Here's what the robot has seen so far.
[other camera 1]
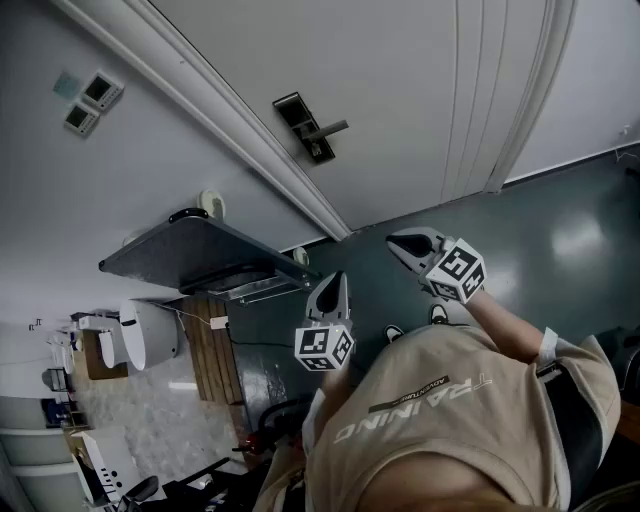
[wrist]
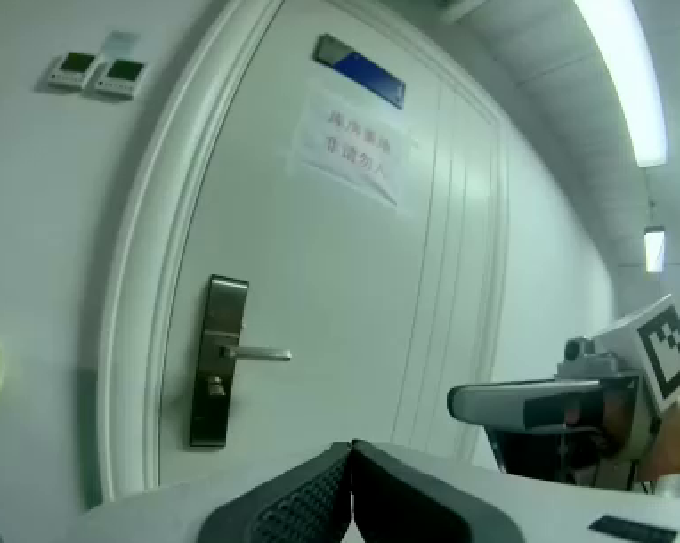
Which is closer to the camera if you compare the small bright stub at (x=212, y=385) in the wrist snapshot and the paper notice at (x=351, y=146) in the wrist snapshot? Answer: The small bright stub.
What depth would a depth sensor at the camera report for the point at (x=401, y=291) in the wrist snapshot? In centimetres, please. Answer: 69.9 centimeters.
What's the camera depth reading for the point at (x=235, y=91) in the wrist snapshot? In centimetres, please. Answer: 52.0 centimeters.
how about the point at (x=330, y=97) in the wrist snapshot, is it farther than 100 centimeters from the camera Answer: No.
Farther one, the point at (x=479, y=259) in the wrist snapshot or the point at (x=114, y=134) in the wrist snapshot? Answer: The point at (x=479, y=259) in the wrist snapshot.
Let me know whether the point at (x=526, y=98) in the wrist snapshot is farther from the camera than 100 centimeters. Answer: Yes.
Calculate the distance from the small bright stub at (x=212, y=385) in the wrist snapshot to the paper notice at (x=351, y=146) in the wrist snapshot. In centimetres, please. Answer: 61.9 centimeters.
